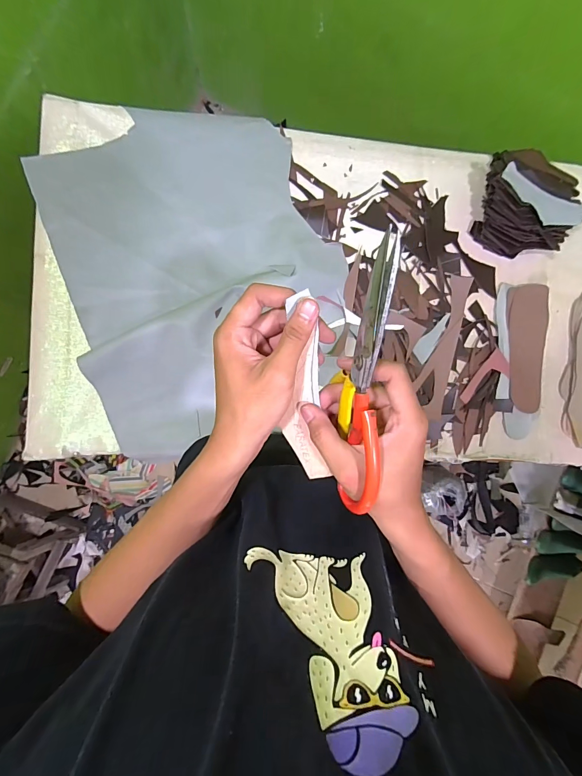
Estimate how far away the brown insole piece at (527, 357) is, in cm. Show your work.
Endpoints: (527, 283), (527, 414)
Physical size ~ 25.6 cm
Size in the image = 414 - 283 = 131 px
Focal length ~ 350 px
Depth = focal length * physical size / size in the image = 350 * 25.6 / 131 = 68.4 cm
